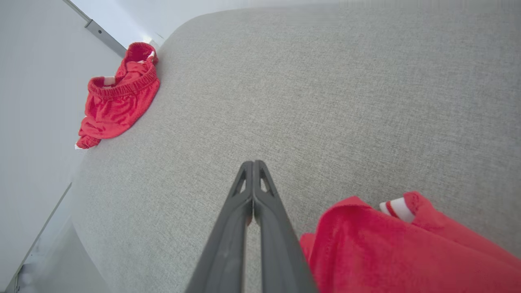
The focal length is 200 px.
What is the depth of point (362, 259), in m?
0.107
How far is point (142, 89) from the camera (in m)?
0.321
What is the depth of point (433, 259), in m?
0.091
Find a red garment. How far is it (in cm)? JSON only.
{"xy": [122, 94], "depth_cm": 30.9}
